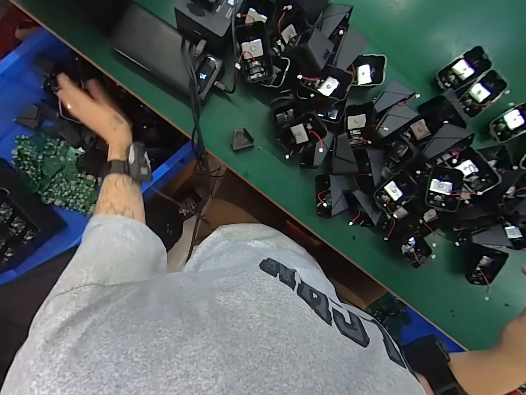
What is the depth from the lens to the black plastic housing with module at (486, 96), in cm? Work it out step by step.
Opposite edges: (462, 107), (504, 78)
Physical size across the view ≈ 8.2 cm
Size in the image = √((504 − 462)² + (107 − 78)²) = 51 px
Focal length ≈ 240 px
Distance from the camera = focal length × physical size ÷ size in the image = 240 × 8.2 ÷ 51 = 38.6 cm
